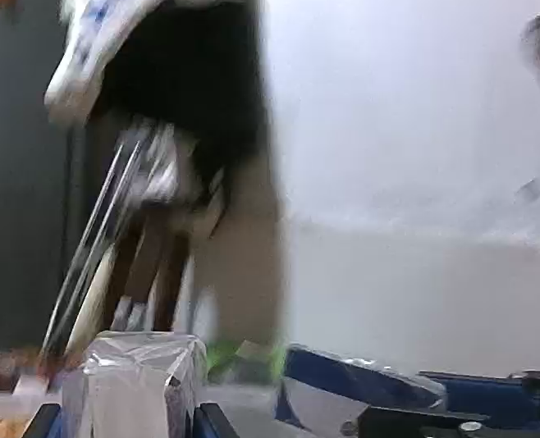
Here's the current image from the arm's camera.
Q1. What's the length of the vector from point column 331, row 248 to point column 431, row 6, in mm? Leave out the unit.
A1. 494

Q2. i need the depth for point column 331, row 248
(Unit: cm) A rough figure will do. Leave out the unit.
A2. 118

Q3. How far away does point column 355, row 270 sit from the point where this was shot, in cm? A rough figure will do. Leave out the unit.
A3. 112

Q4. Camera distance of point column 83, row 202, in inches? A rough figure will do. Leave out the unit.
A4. 103

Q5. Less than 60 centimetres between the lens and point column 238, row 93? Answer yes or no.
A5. No

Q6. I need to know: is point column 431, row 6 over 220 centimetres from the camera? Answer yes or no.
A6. No

